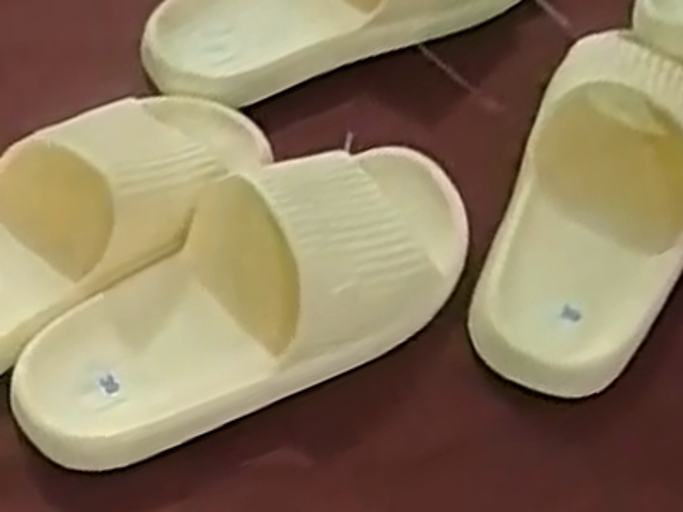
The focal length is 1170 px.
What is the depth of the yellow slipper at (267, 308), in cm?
58.4
